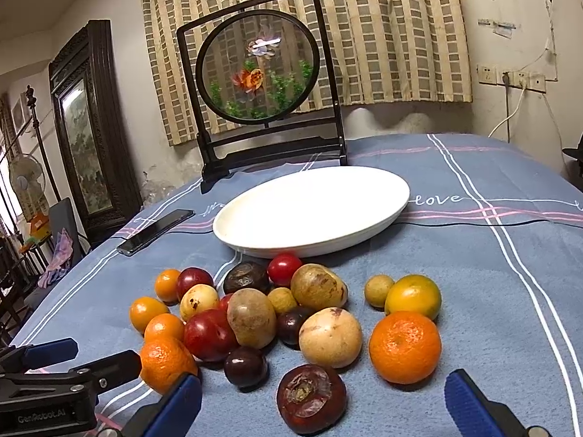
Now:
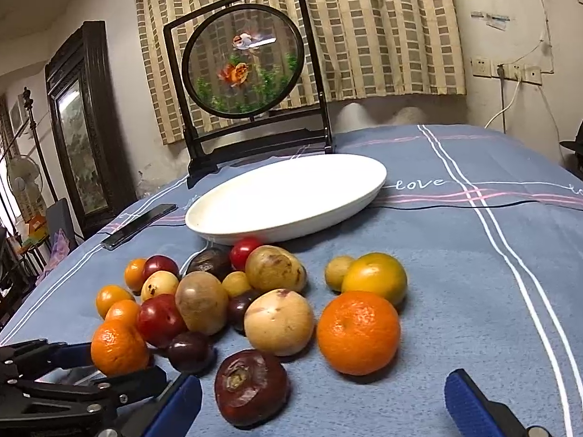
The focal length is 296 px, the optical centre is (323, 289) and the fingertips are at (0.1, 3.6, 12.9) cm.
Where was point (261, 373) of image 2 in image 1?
[326, 386]
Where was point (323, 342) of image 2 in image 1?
[377, 356]
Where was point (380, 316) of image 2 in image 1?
[427, 334]
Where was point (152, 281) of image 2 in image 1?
[192, 294]
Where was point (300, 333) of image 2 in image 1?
[353, 348]
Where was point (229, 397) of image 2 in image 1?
[296, 408]
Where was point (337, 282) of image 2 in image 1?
[379, 300]
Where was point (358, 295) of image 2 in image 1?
[407, 316]
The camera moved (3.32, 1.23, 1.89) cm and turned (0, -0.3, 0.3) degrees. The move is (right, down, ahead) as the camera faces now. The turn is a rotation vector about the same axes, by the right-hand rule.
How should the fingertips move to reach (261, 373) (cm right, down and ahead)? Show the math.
Match in image 1: (326, 386)
Lens distortion: small
With the camera's turn undone = (326, 386) rotated by (0, 0.3, -0.3) degrees = (328, 386)
Parallax in x = 328 - 261 = 67 px
Pixels from centre = 328 - 323 = 5 px
Depth = (focal length · move right - pixels from centre · move ahead) / parallax = (296 · 3.32 - 5 · 1.89) / 67 = (982.72 - 9.45) / 67 = 973.27 / 67 = 14.5 cm
Right of the camera ≈ -3.2 cm
Down from the camera ≈ 4.3 cm
From the fingertips = (right, down, depth) - fingertips = (-3.2, 4.3, 14.5) - (0.1, 3.6, 12.9) = (-3.3, 0.7, 1.6) cm
Would the fingertips close on that exact spot? maybe
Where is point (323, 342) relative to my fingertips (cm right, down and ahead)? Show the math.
Match in image 1: (377, 356)
Lens distortion: small
With the camera's turn undone = (377, 356) rotated by (0, 0.3, -0.3) degrees = (379, 356)
Parallax in x = 379 - 323 = 56 px
Pixels from centre = 379 - 323 = 56 px
Depth = (focal length · move right - pixels from centre · move ahead) / parallax = (296 · 3.32 - 56 · 1.89) / 56 = (982.72 - 105.84) / 56 = 876.88 / 56 = 15.7 cm
Right of the camera = (x - centre x) · depth / focal length = (323 - 323) · 15.7 / 296 = 0.0 cm
Down from the camera = (y - centre y) · depth / focal length = (342 - 289) · 15.7 / 296 = 2.8 cm
From the fingertips = (right, down, depth) - fingertips = (0.0, 2.8, 15.7) - (0.1, 3.6, 12.9) = (-0.1, -0.8, 2.8) cm
Would the fingertips close on that exact spot? no
